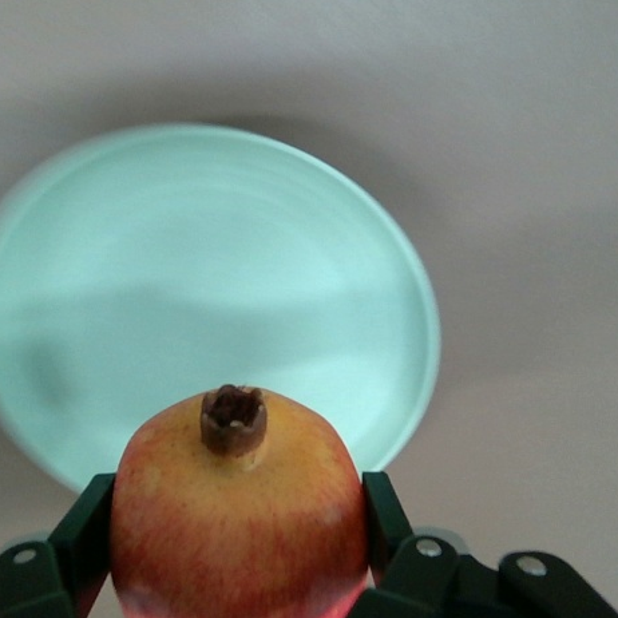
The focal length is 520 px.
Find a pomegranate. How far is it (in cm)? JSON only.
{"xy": [238, 526], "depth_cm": 11.6}
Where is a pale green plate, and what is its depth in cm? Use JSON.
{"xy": [175, 261], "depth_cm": 25.4}
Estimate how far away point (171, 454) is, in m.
0.131
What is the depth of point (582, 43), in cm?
21.4
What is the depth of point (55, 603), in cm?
8.8
